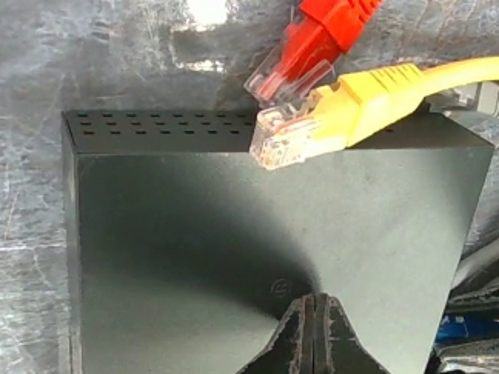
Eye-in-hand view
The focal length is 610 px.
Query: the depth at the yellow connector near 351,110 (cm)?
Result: The depth is 12.4 cm.
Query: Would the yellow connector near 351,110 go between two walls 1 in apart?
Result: yes
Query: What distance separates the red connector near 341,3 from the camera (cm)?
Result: 13.4 cm or so.
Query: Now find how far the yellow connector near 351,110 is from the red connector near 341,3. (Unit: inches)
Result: That's roughly 1.1 in.
